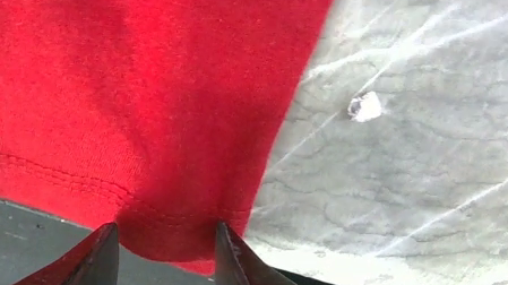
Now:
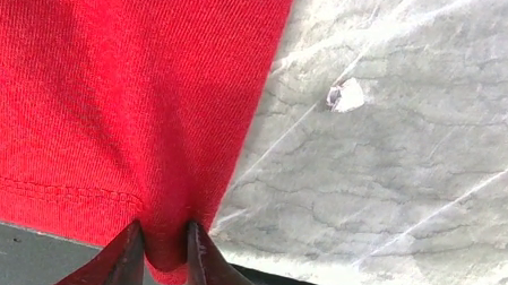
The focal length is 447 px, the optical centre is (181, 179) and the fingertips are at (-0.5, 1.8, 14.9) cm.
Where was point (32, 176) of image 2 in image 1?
[61, 165]
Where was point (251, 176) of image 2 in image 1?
[271, 177]
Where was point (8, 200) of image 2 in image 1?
[36, 186]
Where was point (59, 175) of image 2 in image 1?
[87, 166]
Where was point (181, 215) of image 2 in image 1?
[205, 212]
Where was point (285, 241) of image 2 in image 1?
[296, 238]
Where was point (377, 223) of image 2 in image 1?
[383, 225]
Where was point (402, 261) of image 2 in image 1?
[403, 262]
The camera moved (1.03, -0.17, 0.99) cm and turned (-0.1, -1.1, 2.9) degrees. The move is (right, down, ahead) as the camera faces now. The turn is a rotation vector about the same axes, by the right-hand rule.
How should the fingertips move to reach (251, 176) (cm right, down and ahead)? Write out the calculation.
In image 1: (271, 177)
Lens distortion: small
Without the rotation = (271, 177) rotated by (0.1, 1.1, -2.9) degrees = (280, 171)
Parallax in x = 280 - 251 = 29 px
Pixels from centre = 280 - 181 = 99 px
Depth = (focal length * move right - pixels from centre * move ahead) / parallax = (447 * 1.03 - 99 * 0.99) / 29 = (460.41 - 98.01) / 29 = 362.4 / 29 = 12.5 cm
Right of the camera = (x - centre x) * depth / focal length = (251 - 181) * 12.5 / 447 = 2.0 cm
Down from the camera = (y - centre y) * depth / focal length = (176 - 179) * 12.5 / 447 = -0.1 cm
Offset = (right, down, depth) - fingertips = (2.0, -0.1, 12.5) - (-0.5, 1.8, 14.9) = (2.5, -1.9, -2.4) cm
If I closed now, would that point be between the fingertips? no
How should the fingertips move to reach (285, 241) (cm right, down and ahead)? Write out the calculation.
In image 1: (296, 238)
Lens distortion: small
Without the rotation = (296, 238) rotated by (0.1, 1.1, -2.9) degrees = (308, 231)
Parallax in x = 308 - 285 = 23 px
Pixels from centre = 308 - 181 = 127 px
Depth = (focal length * move right - pixels from centre * move ahead) / parallax = (447 * 1.03 - 127 * 0.99) / 23 = (460.41 - 125.73) / 23 = 334.68 / 23 = 14.6 cm
Right of the camera = (x - centre x) * depth / focal length = (285 - 181) * 14.6 / 447 = 3.4 cm
Down from the camera = (y - centre y) * depth / focal length = (241 - 179) * 14.6 / 447 = 2.0 cm
Offset = (right, down, depth) - fingertips = (3.4, 2.0, 14.6) - (-0.5, 1.8, 14.9) = (3.9, 0.2, -0.3) cm
If I closed now, would that point be between the fingertips? maybe
